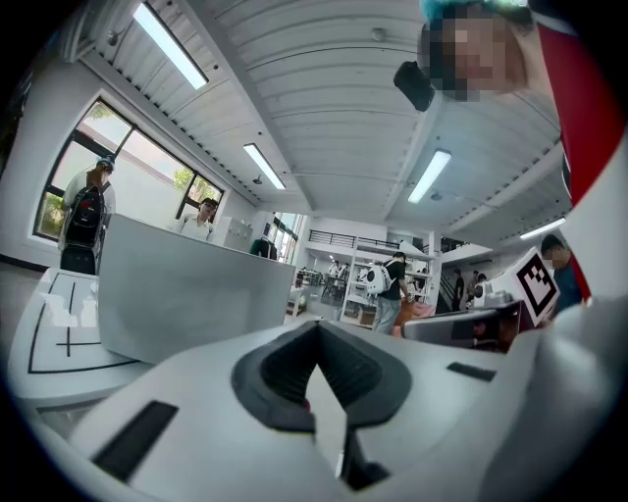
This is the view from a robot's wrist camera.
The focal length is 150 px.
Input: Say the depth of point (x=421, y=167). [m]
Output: 1.87
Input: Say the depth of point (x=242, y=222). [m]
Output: 3.68
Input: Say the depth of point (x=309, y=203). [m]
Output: 3.76
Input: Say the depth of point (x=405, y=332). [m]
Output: 0.14
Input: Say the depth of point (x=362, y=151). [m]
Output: 1.95
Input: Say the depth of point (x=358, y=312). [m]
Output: 3.12
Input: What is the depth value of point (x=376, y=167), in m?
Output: 2.21
